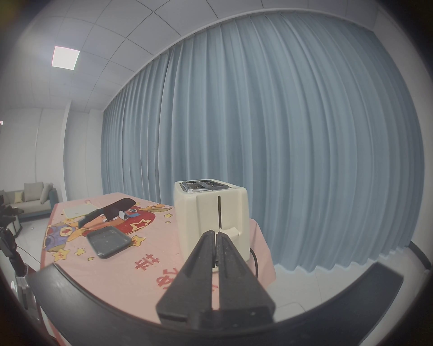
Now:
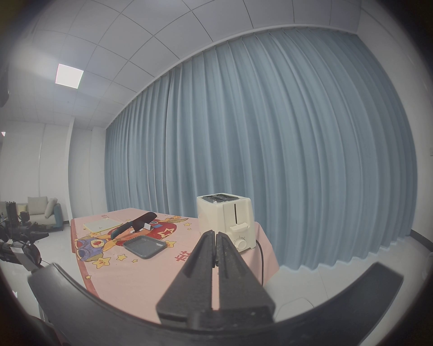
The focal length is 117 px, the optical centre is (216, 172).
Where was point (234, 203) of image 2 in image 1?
[219, 194]
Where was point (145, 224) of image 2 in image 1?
[120, 212]
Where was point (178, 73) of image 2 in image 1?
[178, 51]
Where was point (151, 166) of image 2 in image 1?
[144, 150]
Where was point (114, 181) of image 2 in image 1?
[109, 165]
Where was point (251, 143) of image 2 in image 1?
[254, 126]
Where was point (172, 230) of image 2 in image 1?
[147, 222]
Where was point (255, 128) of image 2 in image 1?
[259, 110]
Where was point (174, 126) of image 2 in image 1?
[170, 107]
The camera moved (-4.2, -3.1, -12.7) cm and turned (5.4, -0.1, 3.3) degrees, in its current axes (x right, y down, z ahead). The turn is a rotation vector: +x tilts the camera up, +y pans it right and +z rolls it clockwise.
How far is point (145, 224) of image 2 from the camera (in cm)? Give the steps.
Match in image 1: (120, 212)
Lens distortion: too large to triangulate
Depth by eye ≈ 51.2 cm
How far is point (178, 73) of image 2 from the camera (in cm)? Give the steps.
Match in image 1: (178, 51)
Lens distortion: too large to triangulate
Depth by eye ≈ 146.6 cm
